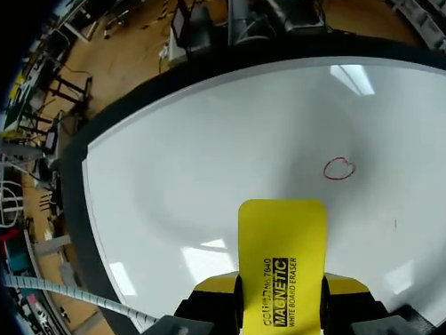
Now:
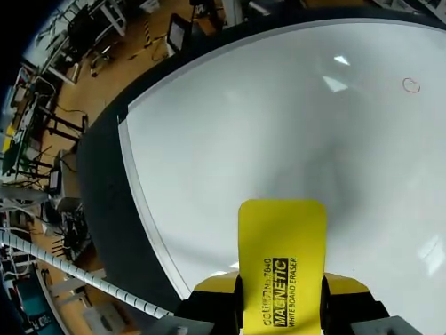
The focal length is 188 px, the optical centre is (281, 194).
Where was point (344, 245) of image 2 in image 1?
hidden
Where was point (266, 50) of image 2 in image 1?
[179, 116]
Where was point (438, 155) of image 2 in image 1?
[336, 256]
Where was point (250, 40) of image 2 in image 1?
[171, 99]
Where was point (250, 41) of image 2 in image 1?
[171, 100]
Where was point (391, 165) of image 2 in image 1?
hidden
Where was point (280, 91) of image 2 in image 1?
[175, 174]
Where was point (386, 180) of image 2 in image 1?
hidden
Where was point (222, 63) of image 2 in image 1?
[144, 128]
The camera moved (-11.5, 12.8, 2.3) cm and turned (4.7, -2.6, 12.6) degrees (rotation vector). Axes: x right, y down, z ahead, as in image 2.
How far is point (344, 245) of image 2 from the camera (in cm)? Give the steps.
Match in image 1: hidden, so can't triangulate
Depth ≈ 17.0 cm
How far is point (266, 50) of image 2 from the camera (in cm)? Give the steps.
Match in image 1: (179, 116)
Lens distortion: too large to triangulate
Depth ≈ 18.1 cm
